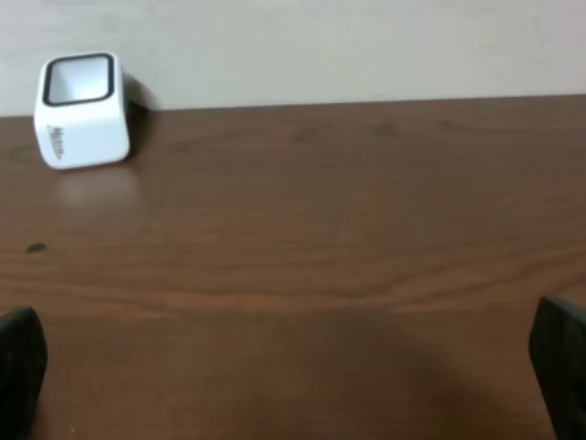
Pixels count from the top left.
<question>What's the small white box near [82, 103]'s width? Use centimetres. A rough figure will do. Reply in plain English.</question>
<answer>A gripper closing on the small white box near [82, 103] needs an opening of about 9 cm.</answer>
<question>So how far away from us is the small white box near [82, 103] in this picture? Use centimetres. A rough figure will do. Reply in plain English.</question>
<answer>Measured from the camera, the small white box near [82, 103] is 48 cm away.</answer>
